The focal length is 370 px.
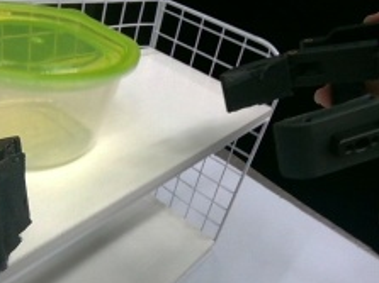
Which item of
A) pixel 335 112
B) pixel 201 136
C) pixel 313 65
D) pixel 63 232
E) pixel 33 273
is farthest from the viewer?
pixel 33 273

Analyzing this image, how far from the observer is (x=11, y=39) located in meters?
0.21

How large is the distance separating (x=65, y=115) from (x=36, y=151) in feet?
0.08

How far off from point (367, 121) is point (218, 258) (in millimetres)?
338

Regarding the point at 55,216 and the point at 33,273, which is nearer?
the point at 55,216

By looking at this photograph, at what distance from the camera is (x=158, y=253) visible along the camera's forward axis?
407 millimetres

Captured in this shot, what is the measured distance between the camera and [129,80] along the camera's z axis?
0.32 m

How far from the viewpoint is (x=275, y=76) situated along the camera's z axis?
216 millimetres

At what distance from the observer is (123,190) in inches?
7.84

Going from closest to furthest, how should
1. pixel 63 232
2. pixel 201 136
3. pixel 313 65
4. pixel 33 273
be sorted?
pixel 63 232, pixel 313 65, pixel 201 136, pixel 33 273

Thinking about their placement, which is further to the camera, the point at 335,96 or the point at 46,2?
the point at 46,2

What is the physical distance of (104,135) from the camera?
240 millimetres

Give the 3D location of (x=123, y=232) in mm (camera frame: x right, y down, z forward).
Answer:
(-76, 104, 416)

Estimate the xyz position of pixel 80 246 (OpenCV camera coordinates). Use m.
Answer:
(-0.116, 0.112, 0.385)

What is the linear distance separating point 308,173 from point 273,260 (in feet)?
1.17

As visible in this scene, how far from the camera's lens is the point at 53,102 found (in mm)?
173

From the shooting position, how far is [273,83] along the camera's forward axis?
0.712 ft

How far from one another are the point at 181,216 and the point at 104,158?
0.26m

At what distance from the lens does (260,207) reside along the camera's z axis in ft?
1.80

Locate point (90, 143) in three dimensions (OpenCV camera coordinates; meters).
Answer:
(-0.059, 0.001, 0.216)

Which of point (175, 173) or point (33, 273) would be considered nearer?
point (175, 173)

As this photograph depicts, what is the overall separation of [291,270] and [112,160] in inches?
13.09

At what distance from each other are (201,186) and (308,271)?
0.595 feet
